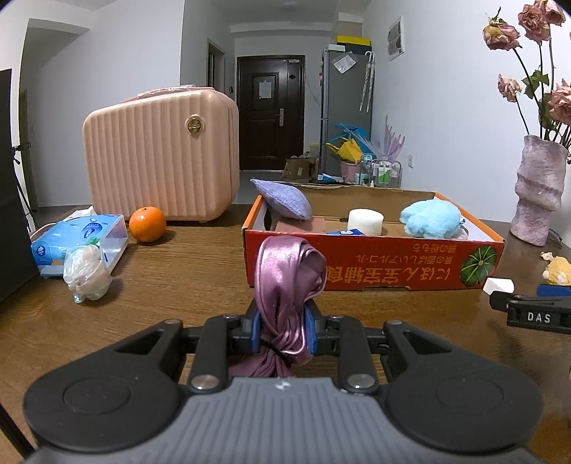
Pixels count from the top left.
closest to cam between the pink ribbed case at 160,153 and the crumpled plastic bag at 85,273? Answer in JSON. Answer: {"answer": "crumpled plastic bag"}
How far into the scene is the surface at 235,36, counting from the camera, in inches? Answer in JSON. Answer: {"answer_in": 141.1}
Is the camera closer to the purple satin scrunchie at 289,282 than to the surface at 451,77? Answer in JSON. Answer: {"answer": true}
What's the 3D distance the purple pillow at 281,199 to the red cardboard box at 374,266, in inches? Answer in JSON. Answer: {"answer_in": 6.1}
Along the viewing direction, how far away is the red cardboard box at 374,266, in inches? Answer in JSON. Answer: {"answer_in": 10.9}
For this photo, is the blue plush at 429,218 or the purple pillow at 281,199 closer to the camera? Answer in JSON. Answer: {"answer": "blue plush"}
